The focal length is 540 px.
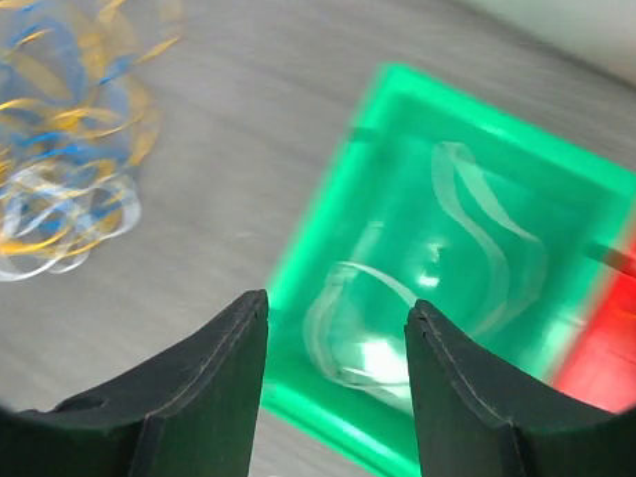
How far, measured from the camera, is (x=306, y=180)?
321 millimetres

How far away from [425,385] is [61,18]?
0.36 meters

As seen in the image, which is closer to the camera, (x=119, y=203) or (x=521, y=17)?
(x=521, y=17)

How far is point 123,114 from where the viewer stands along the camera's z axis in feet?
1.15

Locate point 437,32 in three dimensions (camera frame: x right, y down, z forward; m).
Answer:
(0.069, -0.118, 0.307)

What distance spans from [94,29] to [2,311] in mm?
195

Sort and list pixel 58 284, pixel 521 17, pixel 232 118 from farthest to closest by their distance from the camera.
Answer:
pixel 58 284 > pixel 232 118 > pixel 521 17

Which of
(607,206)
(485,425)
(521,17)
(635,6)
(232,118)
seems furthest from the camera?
(232,118)

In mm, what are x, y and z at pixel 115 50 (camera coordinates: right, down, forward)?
(-131, -122, 356)

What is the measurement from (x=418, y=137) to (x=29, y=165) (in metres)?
0.25

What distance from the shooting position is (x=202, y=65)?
1.118ft

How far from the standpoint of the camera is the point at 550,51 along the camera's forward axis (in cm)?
29.2

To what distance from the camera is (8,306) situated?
36.3cm

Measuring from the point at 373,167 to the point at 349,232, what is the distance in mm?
44

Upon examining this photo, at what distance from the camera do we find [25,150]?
1.204ft

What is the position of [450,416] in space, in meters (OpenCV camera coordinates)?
(0.021, 0.029, 0.086)

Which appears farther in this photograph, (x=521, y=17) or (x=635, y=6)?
(x=521, y=17)

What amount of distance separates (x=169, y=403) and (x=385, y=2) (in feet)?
0.97

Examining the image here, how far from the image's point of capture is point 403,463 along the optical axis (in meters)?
0.26

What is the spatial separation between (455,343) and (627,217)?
0.467 feet

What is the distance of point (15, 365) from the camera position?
14.16 inches

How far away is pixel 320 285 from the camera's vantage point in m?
0.28

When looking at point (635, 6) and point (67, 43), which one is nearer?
point (635, 6)
